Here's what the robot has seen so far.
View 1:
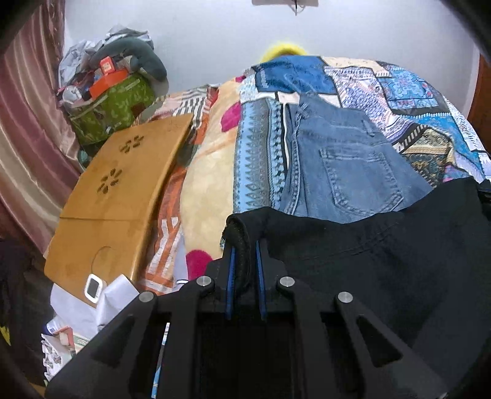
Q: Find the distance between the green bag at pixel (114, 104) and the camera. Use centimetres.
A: 81.9 cm
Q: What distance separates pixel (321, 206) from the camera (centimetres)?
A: 22.4 cm
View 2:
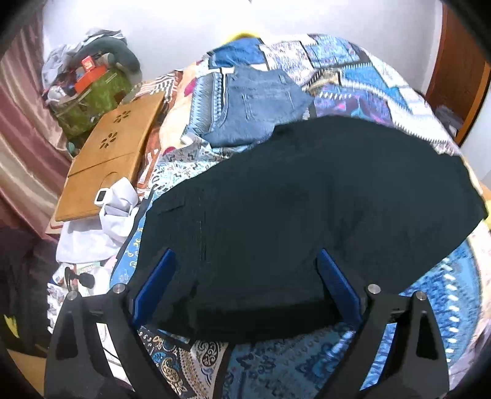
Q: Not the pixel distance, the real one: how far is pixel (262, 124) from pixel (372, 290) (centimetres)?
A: 36.5 cm
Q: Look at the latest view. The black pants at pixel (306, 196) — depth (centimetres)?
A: 17.0 cm
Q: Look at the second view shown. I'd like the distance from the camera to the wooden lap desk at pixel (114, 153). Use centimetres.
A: 42.3 cm
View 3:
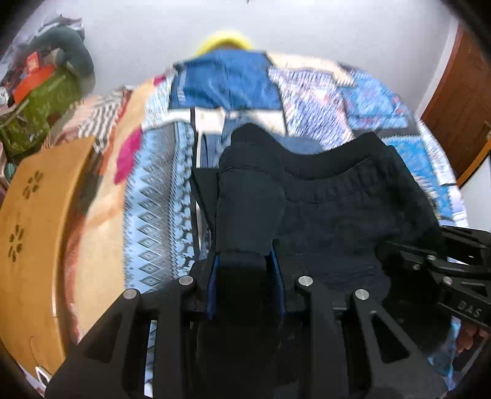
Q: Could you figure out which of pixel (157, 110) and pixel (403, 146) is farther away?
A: pixel (403, 146)
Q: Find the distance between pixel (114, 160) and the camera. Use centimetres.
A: 24.2 cm
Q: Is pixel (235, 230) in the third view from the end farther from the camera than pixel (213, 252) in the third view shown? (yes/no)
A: yes
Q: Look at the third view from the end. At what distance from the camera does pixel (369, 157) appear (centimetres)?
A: 26.0 cm
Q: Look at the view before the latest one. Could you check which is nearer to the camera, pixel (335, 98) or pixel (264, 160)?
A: pixel (264, 160)
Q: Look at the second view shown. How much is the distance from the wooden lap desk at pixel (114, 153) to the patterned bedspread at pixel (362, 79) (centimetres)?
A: 68.6 cm
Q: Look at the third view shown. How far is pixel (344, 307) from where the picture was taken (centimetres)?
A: 6.1 cm
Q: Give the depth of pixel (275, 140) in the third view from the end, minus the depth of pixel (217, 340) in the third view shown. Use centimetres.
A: 23.8 cm
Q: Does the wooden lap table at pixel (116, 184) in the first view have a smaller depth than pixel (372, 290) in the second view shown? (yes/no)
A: no
